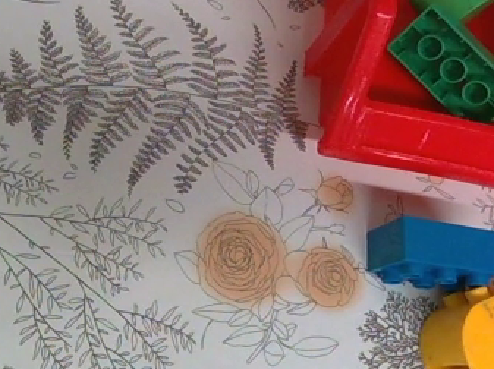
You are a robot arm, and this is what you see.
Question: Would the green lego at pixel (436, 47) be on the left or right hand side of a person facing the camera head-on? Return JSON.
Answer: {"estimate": "left"}

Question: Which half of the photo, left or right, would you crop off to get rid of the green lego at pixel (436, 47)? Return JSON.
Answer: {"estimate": "right"}

